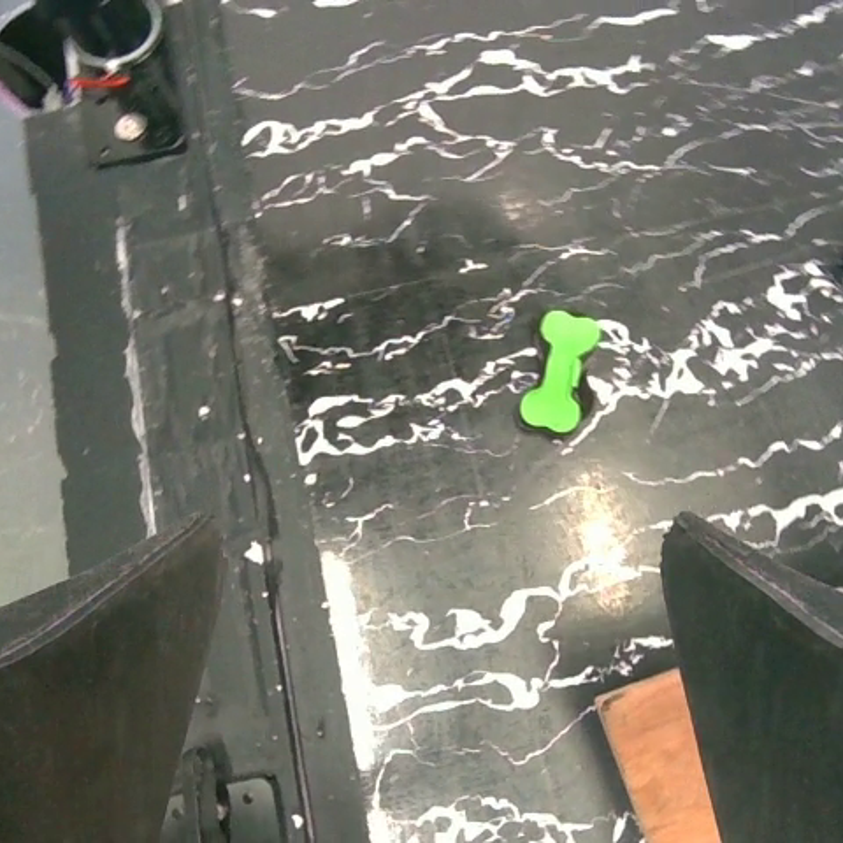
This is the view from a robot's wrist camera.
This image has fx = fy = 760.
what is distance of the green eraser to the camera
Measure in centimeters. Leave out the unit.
45.6

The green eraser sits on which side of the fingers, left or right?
right

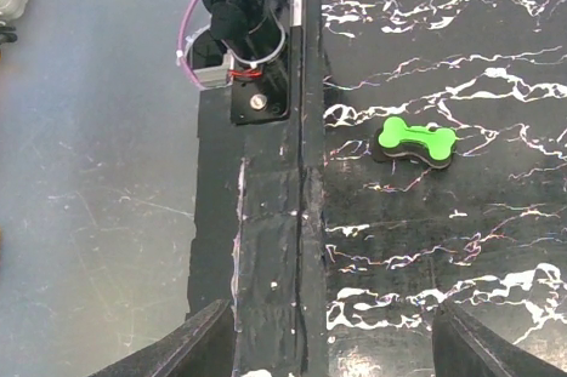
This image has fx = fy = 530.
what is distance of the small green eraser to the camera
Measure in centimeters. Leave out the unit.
52.4

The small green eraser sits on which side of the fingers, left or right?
right

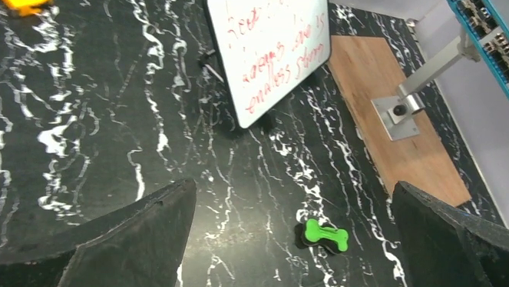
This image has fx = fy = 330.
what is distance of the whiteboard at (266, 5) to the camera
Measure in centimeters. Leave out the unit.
47.5

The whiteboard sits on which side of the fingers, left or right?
left

